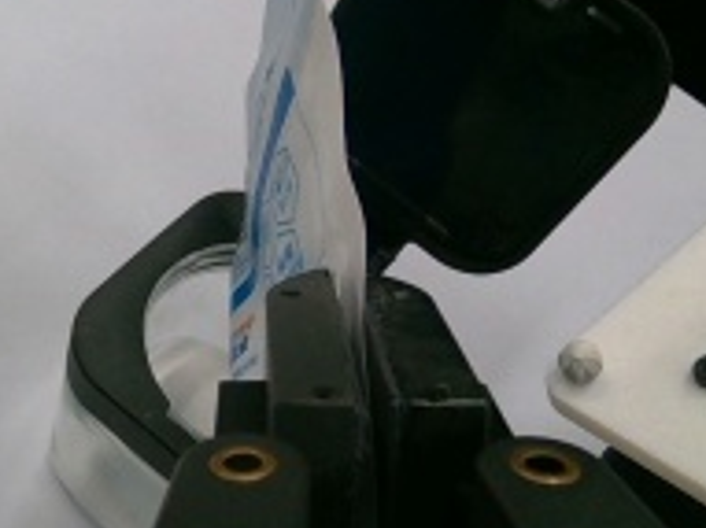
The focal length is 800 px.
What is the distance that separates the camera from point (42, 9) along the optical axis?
0.338m

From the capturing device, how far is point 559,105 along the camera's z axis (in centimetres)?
18.3

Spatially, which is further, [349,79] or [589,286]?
[589,286]

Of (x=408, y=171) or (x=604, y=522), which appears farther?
(x=408, y=171)

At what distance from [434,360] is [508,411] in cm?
23.2

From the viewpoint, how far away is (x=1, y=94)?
302 mm

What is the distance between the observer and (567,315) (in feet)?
1.158

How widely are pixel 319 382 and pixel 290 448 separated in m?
0.011

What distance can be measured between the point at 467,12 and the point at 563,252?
0.689ft

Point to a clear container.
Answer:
(94, 422)

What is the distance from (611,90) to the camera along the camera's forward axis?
0.585ft

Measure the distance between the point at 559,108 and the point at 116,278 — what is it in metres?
0.106

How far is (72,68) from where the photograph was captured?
32.4 centimetres

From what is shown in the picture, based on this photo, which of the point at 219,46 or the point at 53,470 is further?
the point at 219,46

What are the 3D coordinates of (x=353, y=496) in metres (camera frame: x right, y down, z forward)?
(0.000, 0.024, 0.081)

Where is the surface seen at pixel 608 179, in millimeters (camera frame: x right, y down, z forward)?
(124, -41, 417)

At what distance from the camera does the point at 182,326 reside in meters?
0.187

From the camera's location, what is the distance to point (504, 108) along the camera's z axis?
0.618 ft
